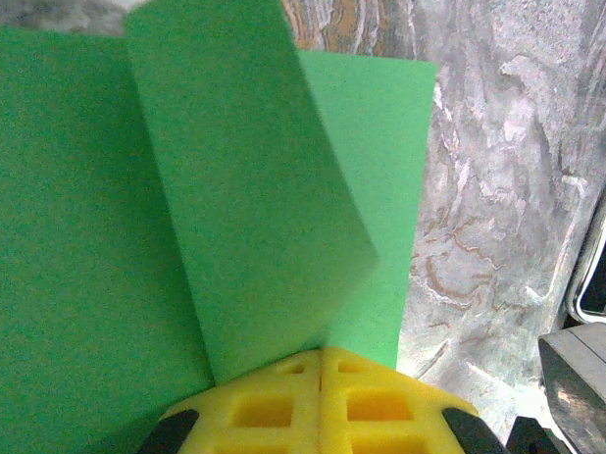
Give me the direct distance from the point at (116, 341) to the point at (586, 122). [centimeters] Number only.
22.4
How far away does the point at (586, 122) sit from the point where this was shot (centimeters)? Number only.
18.6
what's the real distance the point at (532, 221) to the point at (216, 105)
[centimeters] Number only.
16.8
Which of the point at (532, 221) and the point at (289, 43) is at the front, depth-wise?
point at (289, 43)
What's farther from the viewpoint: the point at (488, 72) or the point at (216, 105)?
point at (488, 72)
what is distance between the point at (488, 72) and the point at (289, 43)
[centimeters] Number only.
7.3
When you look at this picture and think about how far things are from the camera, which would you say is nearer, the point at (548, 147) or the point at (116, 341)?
point at (116, 341)
